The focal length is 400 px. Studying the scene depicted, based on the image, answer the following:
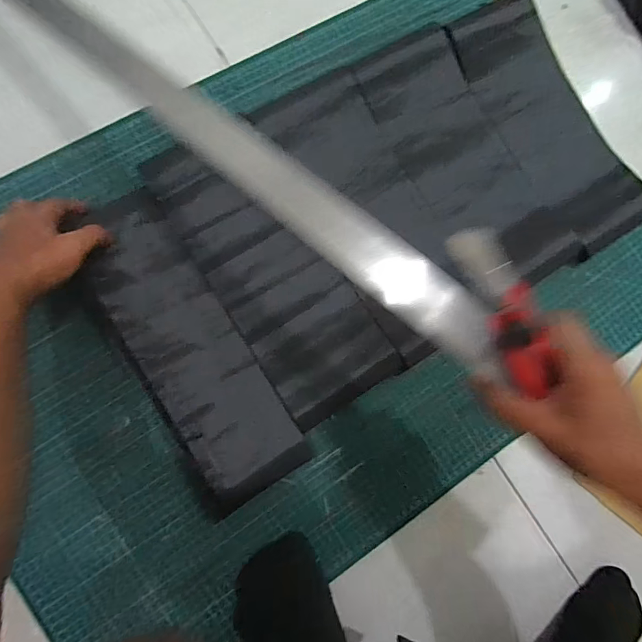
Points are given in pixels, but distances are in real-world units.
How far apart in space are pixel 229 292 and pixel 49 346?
20.5 centimetres

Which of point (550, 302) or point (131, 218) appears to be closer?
point (131, 218)

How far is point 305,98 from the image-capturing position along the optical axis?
50.2 centimetres

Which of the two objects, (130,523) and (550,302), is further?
(550,302)

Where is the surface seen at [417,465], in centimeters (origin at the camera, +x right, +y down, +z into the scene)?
(12.0, 17.8, 50.0)

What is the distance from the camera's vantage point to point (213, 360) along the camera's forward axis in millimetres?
464

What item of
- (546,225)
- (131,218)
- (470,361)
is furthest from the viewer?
(546,225)

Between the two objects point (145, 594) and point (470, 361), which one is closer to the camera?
point (470, 361)

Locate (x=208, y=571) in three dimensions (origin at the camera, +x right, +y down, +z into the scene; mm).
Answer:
(-126, 282, 470)

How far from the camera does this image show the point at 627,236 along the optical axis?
1.775 ft

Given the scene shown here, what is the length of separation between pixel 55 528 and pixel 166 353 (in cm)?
22.2

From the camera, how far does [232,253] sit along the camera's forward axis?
1.603 feet

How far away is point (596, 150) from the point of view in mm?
522

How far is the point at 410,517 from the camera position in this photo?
495 millimetres

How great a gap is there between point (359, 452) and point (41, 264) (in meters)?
0.387

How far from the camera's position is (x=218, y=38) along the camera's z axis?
1.718 feet

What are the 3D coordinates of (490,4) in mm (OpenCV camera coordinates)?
(239, -445, 539)

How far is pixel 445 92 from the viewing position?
0.519 metres

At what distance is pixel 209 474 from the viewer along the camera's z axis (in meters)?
0.439

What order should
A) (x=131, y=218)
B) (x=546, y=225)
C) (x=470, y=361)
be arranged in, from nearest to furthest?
(x=470, y=361) → (x=131, y=218) → (x=546, y=225)

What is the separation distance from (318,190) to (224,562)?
42.2cm

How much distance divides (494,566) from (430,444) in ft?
0.556

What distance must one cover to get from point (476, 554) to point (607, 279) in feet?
1.322
